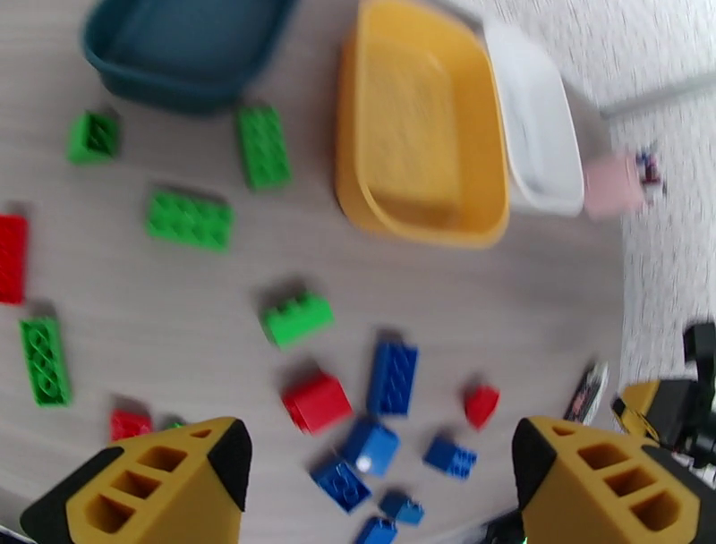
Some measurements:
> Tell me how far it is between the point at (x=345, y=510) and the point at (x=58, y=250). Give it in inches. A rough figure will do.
12 in
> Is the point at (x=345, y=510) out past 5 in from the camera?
yep
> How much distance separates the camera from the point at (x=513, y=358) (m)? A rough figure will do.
0.43 m
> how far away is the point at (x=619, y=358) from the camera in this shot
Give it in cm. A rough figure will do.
60 cm
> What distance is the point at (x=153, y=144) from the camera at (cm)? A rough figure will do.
25 cm
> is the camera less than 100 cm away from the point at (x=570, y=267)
yep
